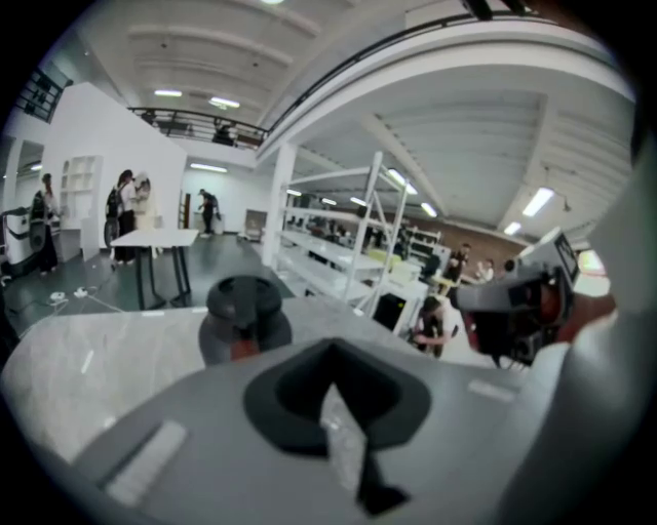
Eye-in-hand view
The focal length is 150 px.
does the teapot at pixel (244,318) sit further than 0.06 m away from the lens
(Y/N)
Y.
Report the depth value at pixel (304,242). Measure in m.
1.979
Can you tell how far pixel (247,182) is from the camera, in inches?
188.3
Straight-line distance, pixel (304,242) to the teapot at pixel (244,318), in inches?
74.5
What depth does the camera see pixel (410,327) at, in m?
2.212
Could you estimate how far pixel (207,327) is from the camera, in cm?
15.7
